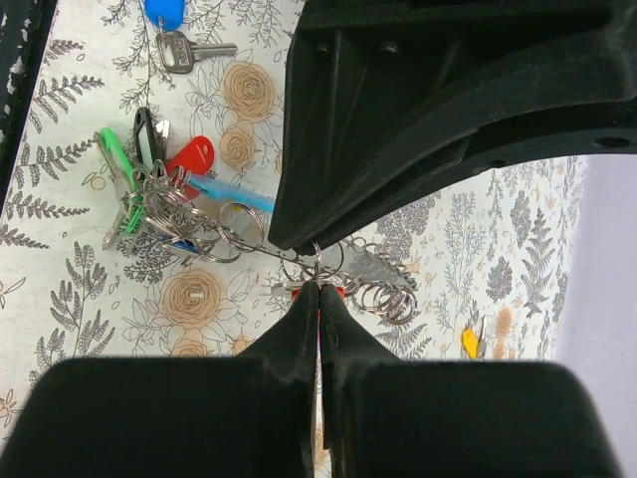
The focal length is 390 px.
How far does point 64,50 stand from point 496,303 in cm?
48.9

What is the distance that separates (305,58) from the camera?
0.443 ft

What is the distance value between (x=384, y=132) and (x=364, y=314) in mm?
256

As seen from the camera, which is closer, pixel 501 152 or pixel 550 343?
pixel 501 152

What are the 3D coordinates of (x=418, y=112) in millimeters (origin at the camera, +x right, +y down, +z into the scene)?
(24, -33, 97)

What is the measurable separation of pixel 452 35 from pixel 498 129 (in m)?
0.031

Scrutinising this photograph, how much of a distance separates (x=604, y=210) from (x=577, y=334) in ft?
0.664

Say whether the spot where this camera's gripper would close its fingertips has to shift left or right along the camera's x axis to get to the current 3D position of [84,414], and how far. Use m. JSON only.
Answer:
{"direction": "left", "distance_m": 0.019}

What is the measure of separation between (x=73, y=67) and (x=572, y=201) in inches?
25.82

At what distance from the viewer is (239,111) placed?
0.868ft

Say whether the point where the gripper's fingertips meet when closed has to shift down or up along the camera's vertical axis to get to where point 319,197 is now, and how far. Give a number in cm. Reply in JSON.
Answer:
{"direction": "up", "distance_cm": 3.4}

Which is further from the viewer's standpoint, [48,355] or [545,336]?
[545,336]

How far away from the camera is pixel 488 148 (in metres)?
0.113

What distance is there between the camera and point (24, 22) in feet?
0.633

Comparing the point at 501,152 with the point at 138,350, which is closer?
the point at 501,152

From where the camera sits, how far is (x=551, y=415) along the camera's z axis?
3.1 centimetres

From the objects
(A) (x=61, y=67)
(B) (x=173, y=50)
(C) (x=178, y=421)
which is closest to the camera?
(C) (x=178, y=421)

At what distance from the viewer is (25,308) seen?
0.203 m

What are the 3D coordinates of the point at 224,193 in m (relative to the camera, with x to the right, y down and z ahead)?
(-0.063, -0.032, 0.252)

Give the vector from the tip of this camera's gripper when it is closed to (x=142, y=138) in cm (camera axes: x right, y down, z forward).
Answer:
(-10.1, -7.8, 7.0)

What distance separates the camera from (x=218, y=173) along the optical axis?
0.260 m

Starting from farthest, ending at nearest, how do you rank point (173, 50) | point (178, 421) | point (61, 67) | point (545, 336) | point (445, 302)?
point (545, 336), point (445, 302), point (173, 50), point (61, 67), point (178, 421)

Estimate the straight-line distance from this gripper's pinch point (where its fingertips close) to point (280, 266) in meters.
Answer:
0.149

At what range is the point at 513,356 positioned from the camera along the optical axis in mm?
527

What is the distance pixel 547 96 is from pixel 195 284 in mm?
227

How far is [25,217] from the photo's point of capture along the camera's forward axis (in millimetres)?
200

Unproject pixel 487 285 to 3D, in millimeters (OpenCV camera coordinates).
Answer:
(201, 51, 472)
